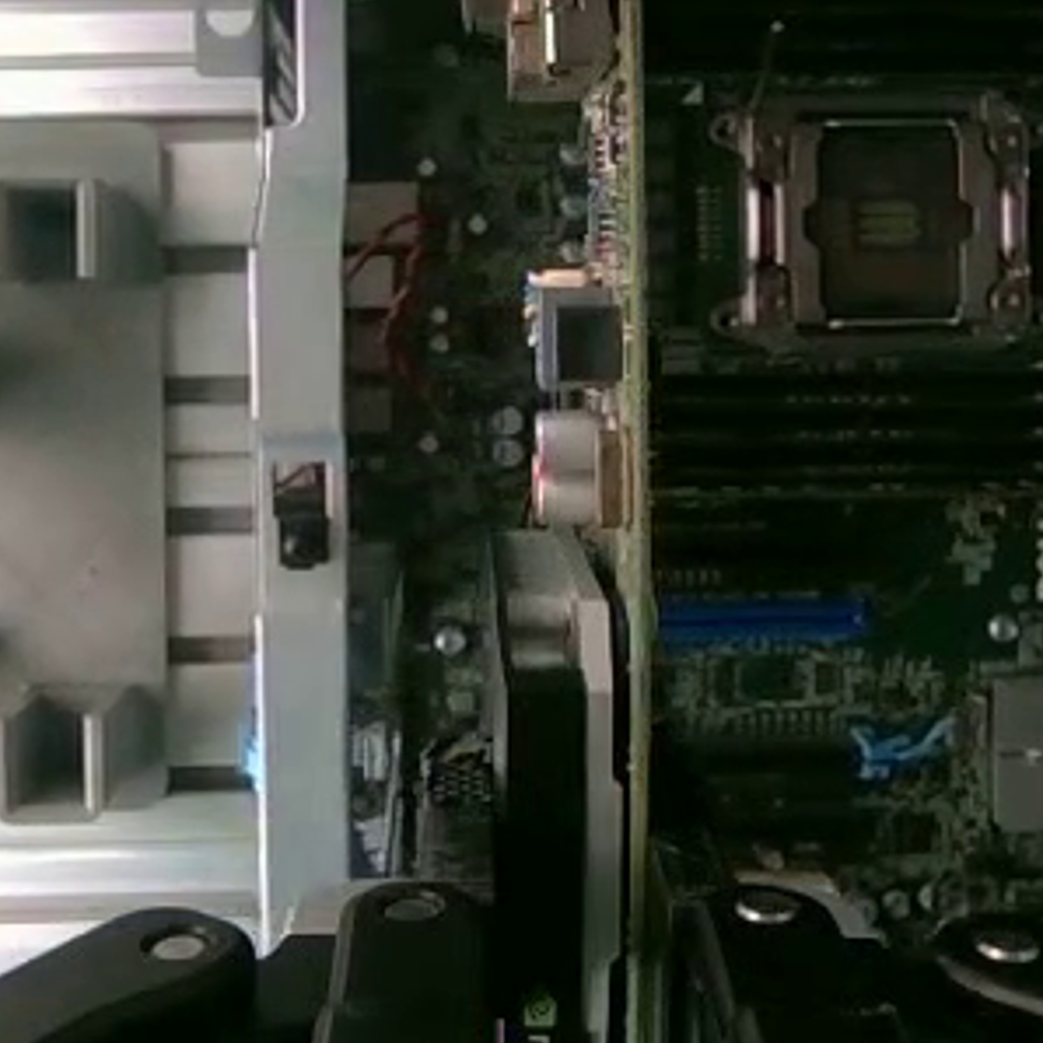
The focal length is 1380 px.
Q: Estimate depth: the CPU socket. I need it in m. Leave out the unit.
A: 0.404
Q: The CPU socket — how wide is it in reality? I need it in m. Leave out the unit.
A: 0.083
